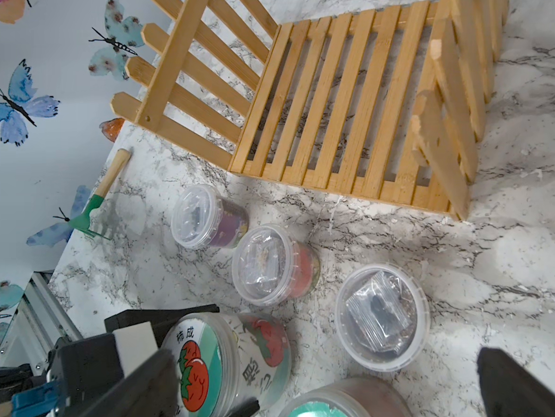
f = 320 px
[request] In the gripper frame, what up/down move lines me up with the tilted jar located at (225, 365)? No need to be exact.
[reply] Down: 5 inches
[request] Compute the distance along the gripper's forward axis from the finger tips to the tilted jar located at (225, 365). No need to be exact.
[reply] 3 inches
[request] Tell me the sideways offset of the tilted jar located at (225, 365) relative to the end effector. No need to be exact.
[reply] Left: 3 inches
